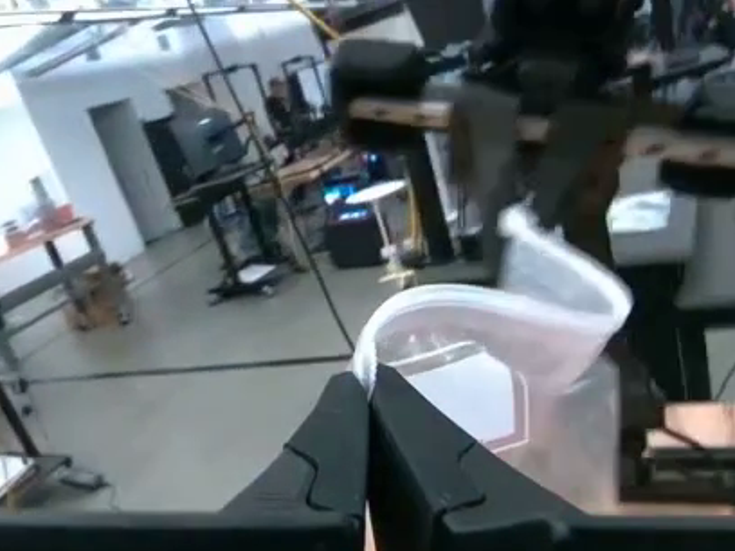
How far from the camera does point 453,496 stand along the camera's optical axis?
62 millimetres

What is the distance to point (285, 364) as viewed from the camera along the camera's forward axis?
353.2 cm

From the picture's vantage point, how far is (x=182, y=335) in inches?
176.48

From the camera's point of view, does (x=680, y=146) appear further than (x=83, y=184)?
No

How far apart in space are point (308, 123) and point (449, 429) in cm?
505.0

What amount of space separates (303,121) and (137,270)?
92.30 inches

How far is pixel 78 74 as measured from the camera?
16.762 ft

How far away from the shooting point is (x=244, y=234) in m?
5.100

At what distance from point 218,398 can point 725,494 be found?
2.996 meters

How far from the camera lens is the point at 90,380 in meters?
4.142

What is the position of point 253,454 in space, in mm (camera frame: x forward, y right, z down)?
(2689, -543, 847)

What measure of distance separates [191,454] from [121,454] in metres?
0.465

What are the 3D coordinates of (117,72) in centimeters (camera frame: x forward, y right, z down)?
(527.7, -232.0, -188.2)

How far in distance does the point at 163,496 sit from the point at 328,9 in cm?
386.2

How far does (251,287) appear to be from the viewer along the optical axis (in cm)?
486.8

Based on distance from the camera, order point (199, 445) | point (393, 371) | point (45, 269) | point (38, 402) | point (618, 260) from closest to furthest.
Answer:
point (393, 371), point (618, 260), point (199, 445), point (38, 402), point (45, 269)

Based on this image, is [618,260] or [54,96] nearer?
[618,260]

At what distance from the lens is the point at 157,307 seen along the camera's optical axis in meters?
5.307

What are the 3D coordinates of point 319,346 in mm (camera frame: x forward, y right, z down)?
(3624, -305, 445)

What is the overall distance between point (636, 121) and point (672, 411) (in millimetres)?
664

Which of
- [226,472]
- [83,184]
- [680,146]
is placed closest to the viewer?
[680,146]

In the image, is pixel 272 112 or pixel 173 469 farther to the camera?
pixel 272 112

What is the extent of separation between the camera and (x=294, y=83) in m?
5.120
